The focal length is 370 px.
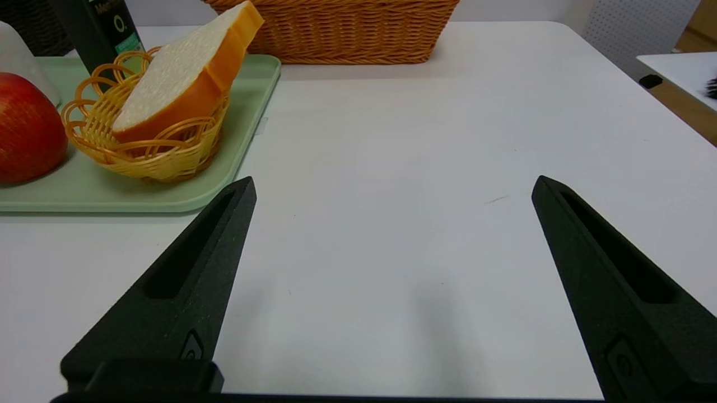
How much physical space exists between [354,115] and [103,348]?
31.4 cm

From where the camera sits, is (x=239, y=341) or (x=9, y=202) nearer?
(x=239, y=341)

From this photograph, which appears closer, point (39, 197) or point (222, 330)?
point (222, 330)

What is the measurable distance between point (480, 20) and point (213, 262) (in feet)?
1.998

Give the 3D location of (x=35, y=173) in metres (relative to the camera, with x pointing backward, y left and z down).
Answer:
(-0.282, 0.254, -0.026)

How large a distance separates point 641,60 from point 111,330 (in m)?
1.429

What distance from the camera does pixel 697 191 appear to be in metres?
0.267

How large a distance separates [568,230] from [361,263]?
0.135m

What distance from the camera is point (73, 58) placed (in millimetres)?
444

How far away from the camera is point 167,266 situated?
0.086 metres

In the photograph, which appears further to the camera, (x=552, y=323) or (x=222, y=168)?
(x=222, y=168)

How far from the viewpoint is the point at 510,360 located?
0.578 feet

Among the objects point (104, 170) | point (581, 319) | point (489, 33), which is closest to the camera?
point (581, 319)

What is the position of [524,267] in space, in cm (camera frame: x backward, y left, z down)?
(-21.8, -9.7, 3.6)

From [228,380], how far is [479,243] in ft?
0.530

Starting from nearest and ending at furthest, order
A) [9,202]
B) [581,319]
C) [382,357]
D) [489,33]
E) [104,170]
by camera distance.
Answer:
[581,319] < [382,357] < [9,202] < [104,170] < [489,33]

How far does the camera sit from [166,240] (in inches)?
9.34

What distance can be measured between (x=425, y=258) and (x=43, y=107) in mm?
309

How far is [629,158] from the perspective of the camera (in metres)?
0.299

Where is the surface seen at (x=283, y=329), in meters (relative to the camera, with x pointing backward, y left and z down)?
(-0.189, 0.041, 0.064)

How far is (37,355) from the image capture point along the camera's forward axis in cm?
18.0

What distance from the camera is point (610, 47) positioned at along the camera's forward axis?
1.277 metres

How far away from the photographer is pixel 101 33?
0.343 meters
